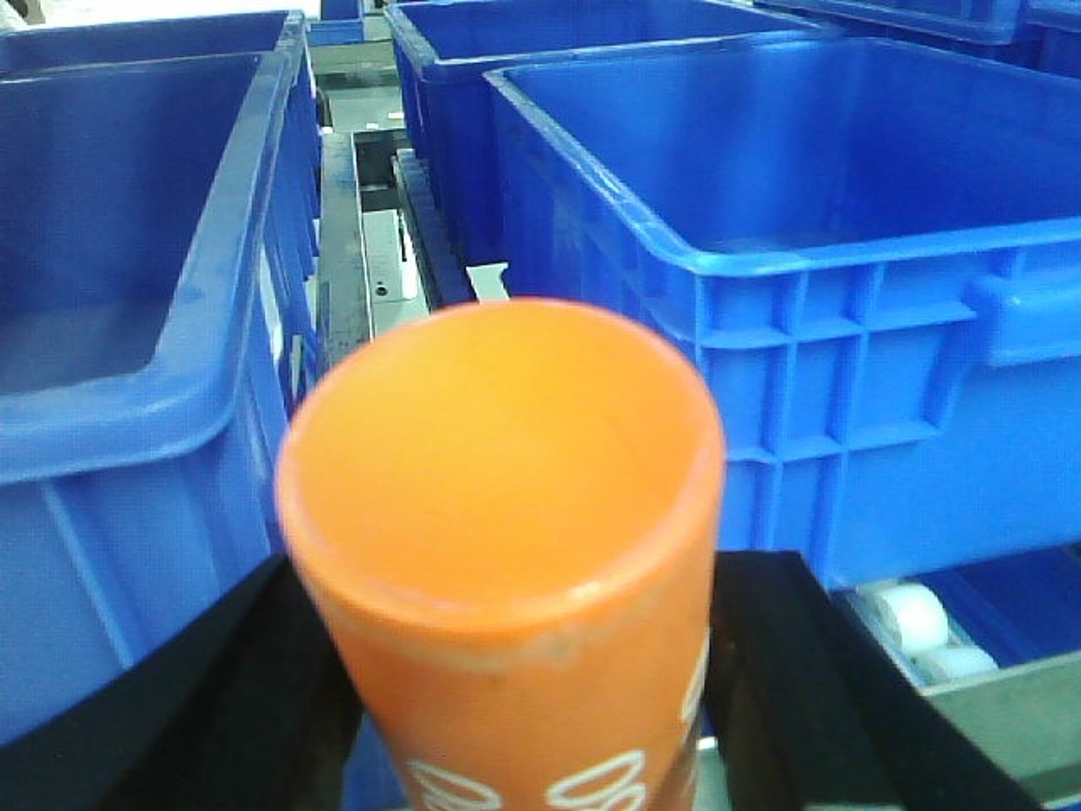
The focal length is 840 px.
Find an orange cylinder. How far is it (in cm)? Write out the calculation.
Position in the image: (499, 490)
Endpoints: (291, 555), (713, 555)
Size in the image = 713 − 291 = 422 px
Physical size ≈ 4.0 cm
Distance = focal length × physical size / size in the image = 840 × 4.0 / 422 = 8.0 cm
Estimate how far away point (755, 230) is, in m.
0.711
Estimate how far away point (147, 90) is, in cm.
59.3
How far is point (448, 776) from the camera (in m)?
0.086
